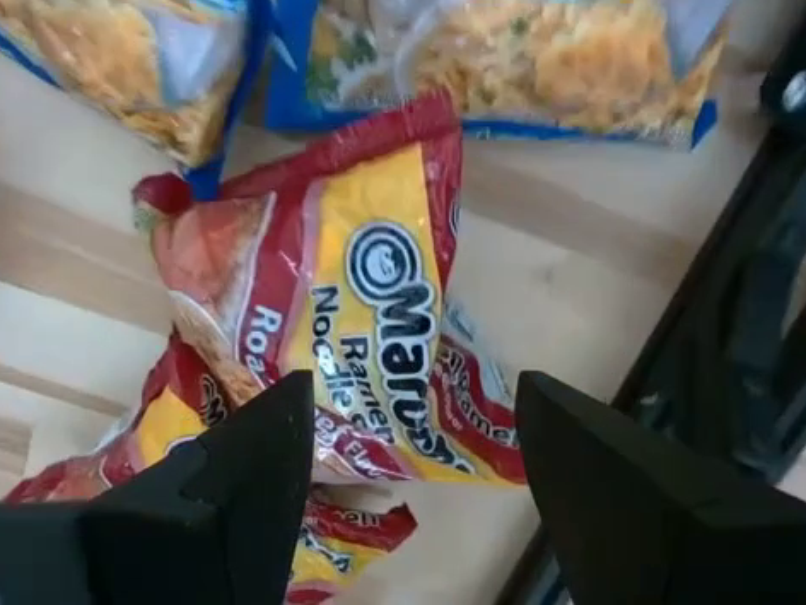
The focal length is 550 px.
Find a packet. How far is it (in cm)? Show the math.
Location: (562, 64)
Edge pixels: (272, 68), (714, 68)
Span in pixels = 714 - 272 = 442 px
Physical span ≈ 13.0 cm
Distance = focal length * physical span / span in pixels = 550 * 13.0 / 442 = 16.2 cm
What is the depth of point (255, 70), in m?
0.157
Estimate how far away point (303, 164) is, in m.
0.163
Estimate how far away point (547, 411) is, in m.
0.092
